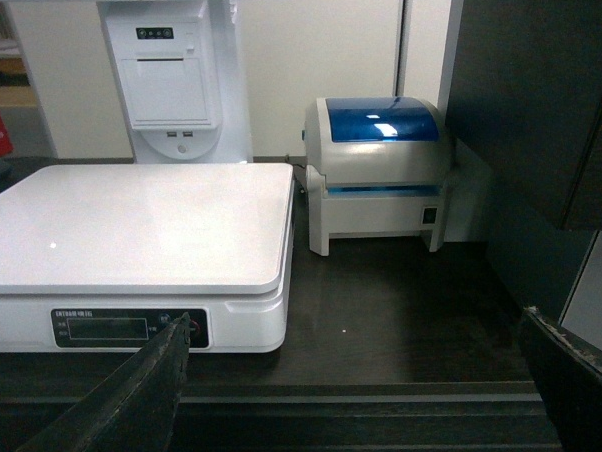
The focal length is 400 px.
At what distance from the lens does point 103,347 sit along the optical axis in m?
0.345

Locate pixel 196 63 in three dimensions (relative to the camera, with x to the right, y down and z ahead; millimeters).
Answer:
(-139, -216, 547)

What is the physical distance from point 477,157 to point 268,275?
29.6cm

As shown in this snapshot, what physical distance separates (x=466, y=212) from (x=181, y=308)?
36.8cm

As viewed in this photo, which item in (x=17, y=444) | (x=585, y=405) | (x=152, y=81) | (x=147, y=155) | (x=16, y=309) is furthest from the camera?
(x=147, y=155)

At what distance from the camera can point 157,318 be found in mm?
338

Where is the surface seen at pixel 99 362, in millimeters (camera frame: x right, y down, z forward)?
(-185, 126, 371)

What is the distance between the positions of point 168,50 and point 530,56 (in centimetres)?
43.6

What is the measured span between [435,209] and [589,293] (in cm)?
19.4

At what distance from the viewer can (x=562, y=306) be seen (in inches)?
13.62

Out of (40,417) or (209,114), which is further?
(209,114)

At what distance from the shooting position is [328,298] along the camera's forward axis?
1.485ft

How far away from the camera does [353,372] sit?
360 millimetres

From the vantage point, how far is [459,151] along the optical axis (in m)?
0.474

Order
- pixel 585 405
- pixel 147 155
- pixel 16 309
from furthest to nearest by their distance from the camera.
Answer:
pixel 147 155 > pixel 16 309 > pixel 585 405

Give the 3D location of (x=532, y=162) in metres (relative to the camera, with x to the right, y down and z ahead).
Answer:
(0.163, -0.045, 0.282)

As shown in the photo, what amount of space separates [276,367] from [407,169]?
264 mm

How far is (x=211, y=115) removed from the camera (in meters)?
0.583

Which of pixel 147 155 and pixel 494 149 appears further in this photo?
pixel 147 155

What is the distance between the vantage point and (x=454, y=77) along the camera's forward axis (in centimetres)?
44.9

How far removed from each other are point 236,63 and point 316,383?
0.456 metres

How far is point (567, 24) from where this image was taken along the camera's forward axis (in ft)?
0.806

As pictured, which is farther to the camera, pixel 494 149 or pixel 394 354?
pixel 394 354
